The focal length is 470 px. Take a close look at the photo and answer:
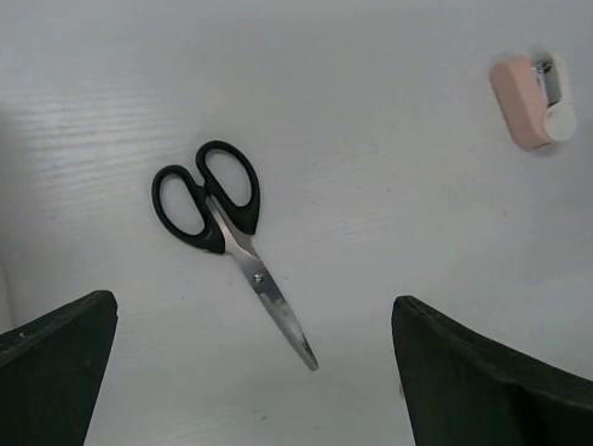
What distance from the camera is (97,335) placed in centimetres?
12.9

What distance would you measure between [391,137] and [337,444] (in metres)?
0.205

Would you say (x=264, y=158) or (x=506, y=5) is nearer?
(x=264, y=158)

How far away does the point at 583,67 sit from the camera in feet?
1.200

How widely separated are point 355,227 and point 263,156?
7.5 cm

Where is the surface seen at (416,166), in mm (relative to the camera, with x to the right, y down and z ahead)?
(81, -38, 327)

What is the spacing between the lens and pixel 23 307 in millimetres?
259

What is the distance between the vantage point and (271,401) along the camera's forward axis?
29.3 centimetres

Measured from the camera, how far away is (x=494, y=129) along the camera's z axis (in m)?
0.344

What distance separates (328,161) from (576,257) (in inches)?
7.94

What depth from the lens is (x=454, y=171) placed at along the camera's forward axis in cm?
33.4

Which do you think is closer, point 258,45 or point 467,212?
point 258,45

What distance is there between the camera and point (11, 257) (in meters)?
0.259

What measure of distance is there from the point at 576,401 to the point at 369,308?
24.9 cm

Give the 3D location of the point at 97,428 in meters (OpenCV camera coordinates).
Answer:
(-0.118, 0.121, 0.265)

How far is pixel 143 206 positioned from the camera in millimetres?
279

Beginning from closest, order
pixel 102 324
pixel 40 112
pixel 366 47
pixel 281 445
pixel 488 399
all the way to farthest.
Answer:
1. pixel 488 399
2. pixel 102 324
3. pixel 40 112
4. pixel 281 445
5. pixel 366 47

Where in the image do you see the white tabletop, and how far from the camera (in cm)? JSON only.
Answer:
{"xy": [369, 47], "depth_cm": 32.2}
